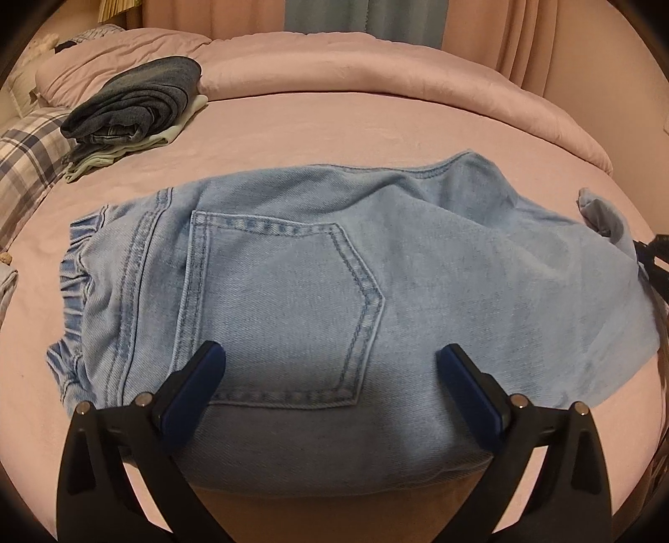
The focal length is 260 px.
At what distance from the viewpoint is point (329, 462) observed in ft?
0.266

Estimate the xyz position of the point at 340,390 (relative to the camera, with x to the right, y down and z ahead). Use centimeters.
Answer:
(0.2, 4.6, 9.6)

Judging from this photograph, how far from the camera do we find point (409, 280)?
12.5cm

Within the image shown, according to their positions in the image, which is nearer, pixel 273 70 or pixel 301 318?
pixel 301 318

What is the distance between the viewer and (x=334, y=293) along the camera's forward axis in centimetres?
11.8

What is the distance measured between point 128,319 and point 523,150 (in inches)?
21.16

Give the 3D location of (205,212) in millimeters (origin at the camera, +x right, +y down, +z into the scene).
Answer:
(-71, -35, 125)

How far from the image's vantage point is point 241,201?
0.437ft

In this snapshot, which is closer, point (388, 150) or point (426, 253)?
point (426, 253)

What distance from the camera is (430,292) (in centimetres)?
12.2

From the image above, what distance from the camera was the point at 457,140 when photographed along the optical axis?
0.292m

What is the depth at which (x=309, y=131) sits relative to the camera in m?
0.263

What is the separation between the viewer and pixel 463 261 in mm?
129

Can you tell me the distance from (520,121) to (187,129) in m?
0.657

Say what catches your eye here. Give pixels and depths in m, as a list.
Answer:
- jeans (317, 267): 0.125 m
- bed (376, 125): 0.290 m

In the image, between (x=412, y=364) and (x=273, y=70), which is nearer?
(x=412, y=364)

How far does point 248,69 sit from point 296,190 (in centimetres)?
40.7
